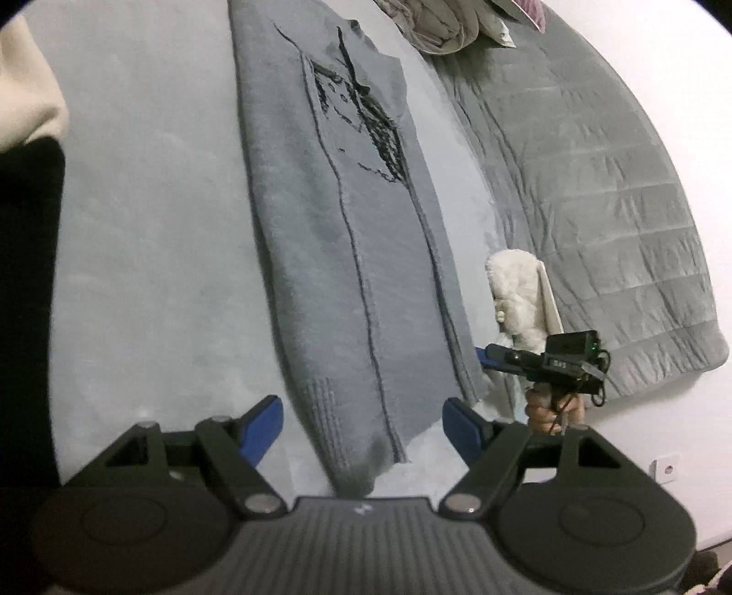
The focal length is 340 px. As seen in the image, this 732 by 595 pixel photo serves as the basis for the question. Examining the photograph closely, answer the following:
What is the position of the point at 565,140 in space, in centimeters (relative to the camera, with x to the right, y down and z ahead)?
(56.7, -48.8, 73.1)

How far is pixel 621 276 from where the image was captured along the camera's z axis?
65.6 cm

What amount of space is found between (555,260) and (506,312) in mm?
304

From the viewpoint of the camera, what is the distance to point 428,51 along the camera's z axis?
788 millimetres

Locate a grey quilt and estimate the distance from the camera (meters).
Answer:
(594, 205), 0.694 meters

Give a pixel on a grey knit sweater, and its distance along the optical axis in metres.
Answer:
[348, 238], 0.203 metres

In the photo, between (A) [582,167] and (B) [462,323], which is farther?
(A) [582,167]

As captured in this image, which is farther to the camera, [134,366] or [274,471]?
[274,471]

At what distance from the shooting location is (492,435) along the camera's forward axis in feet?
0.303

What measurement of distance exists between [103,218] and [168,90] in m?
0.077

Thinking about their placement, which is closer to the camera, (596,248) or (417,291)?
(417,291)

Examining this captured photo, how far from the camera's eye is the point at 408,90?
0.493 meters

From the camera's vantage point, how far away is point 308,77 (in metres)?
0.207

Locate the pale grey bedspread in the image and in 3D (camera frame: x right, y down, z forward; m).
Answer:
(152, 228), at (-0.077, -0.032, 0.106)

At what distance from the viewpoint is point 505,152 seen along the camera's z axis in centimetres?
79.3

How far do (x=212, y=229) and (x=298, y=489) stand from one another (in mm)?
122

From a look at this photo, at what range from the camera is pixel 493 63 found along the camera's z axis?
32.52 inches

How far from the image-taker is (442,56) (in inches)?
34.91

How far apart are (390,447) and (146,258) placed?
0.535ft

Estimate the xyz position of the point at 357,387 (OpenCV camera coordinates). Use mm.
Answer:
(-2, 38, 180)
